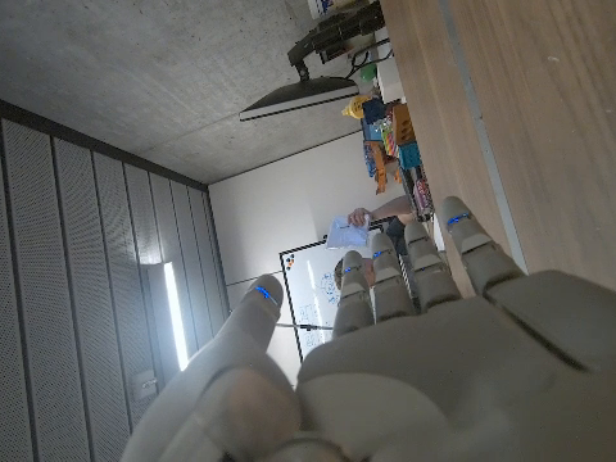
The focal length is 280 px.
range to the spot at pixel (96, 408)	1.32 m.
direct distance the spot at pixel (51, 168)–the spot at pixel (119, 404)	1.11 m.
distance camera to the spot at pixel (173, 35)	1.20 m.
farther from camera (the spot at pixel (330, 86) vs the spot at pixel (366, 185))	The spot at pixel (366, 185).
